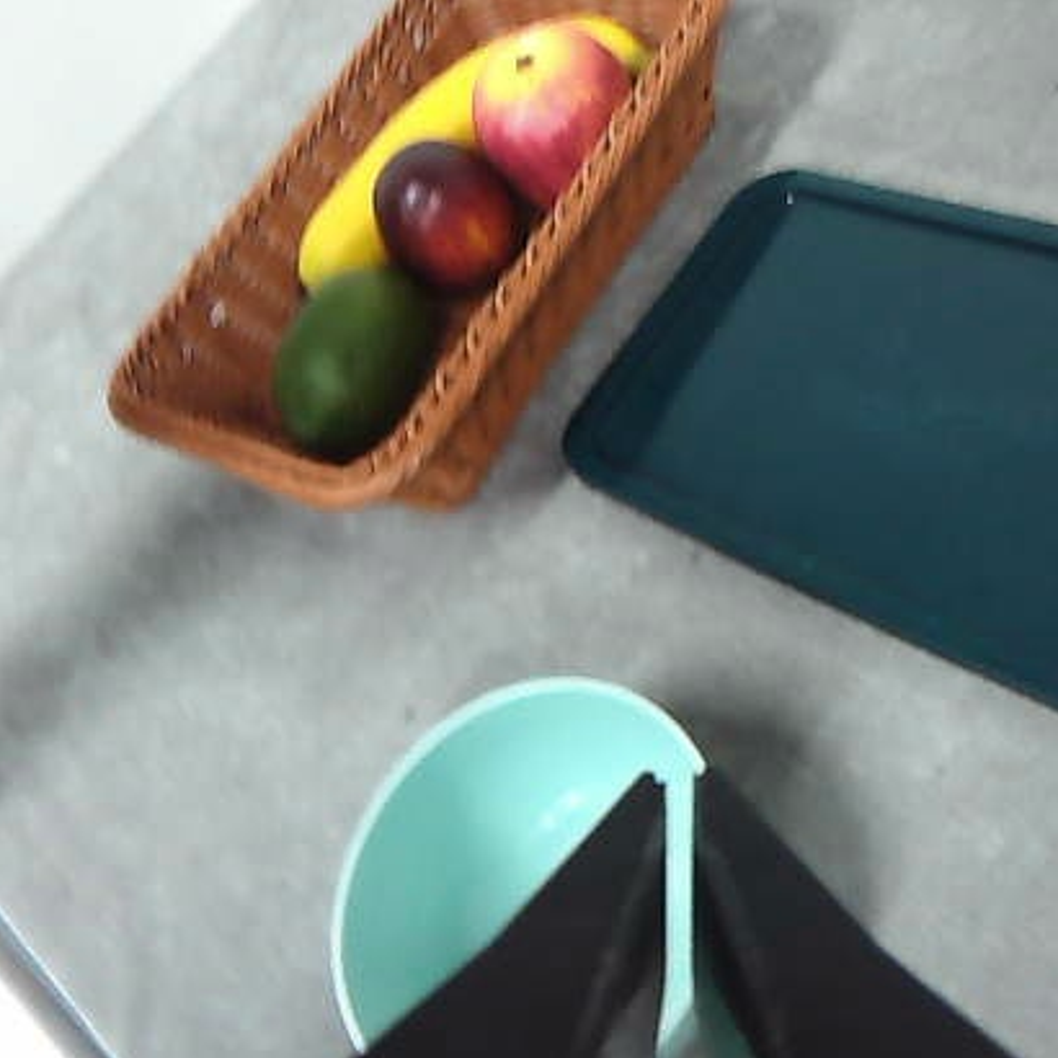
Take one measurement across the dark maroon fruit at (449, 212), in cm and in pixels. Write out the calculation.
Real size ≈ 5.3 cm
Opposite edges: (401, 261), (491, 171)
Size in the image = √((491 − 401)² + (261 − 171)²) = 127 px
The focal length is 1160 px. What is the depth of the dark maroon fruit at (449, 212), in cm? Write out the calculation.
Depth = focal length × real size / size in the image = 1160 × 5.3 / 127 = 48.4 cm
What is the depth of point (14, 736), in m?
0.51
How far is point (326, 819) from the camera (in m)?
0.42
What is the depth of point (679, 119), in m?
0.50
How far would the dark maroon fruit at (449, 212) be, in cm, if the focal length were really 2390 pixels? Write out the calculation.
Depth = focal length × real size / size in the image = 2390 × 5.3 / 127 = 99.7 cm
